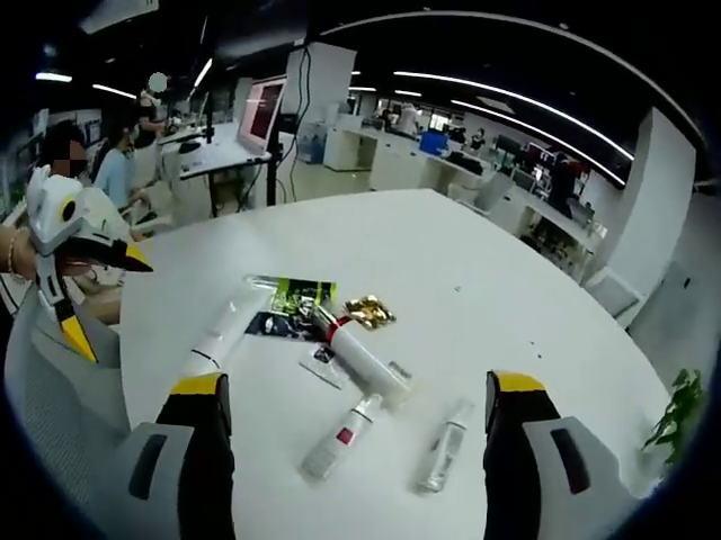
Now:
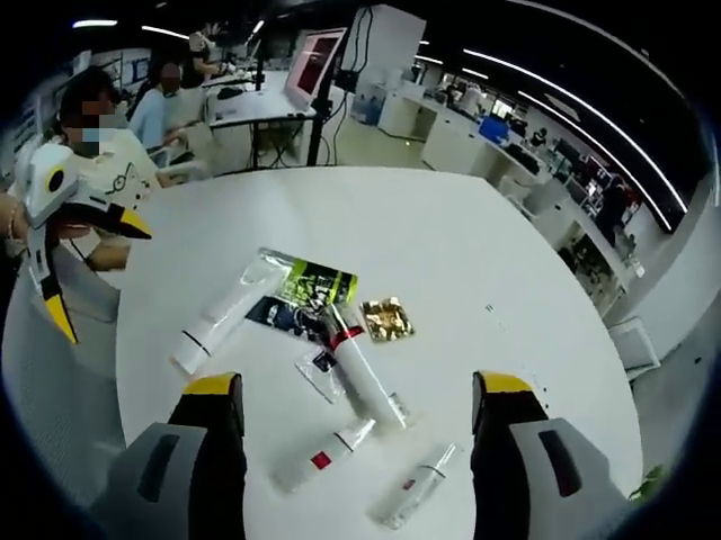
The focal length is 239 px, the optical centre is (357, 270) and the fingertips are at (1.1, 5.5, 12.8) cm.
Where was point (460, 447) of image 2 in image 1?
[469, 402]
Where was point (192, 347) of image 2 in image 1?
[201, 361]
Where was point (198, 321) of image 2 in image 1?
[205, 337]
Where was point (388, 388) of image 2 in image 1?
[385, 361]
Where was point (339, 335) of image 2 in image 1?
[332, 327]
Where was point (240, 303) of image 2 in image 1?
[238, 320]
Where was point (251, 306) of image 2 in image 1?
[248, 322]
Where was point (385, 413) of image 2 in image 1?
[389, 382]
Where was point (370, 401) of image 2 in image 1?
[373, 377]
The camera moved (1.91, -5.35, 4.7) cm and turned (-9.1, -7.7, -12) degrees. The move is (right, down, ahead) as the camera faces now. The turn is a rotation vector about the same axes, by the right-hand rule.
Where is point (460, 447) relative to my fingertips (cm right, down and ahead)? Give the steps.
Match in image 1: (469, 402)
Lens distortion: too large to triangulate
Depth ≈ 22.1 cm
Right of the camera ≈ 13.2 cm
Down from the camera ≈ 22.7 cm
From the fingertips = (right, down, depth) - fingertips = (13.2, 22.7, 22.1) - (1.1, 5.5, 12.8) = (12.1, 17.2, 9.3) cm
Between the fingers? no
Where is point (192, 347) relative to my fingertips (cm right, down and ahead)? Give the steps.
Match in image 1: (201, 361)
Lens distortion: too large to triangulate
Depth ≈ 20.6 cm
Right of the camera ≈ -18.1 cm
Down from the camera ≈ 8.5 cm
From the fingertips = (right, down, depth) - fingertips = (-18.1, 8.5, 20.6) - (1.1, 5.5, 12.8) = (-19.2, 3.0, 7.8) cm
Between the fingers? no
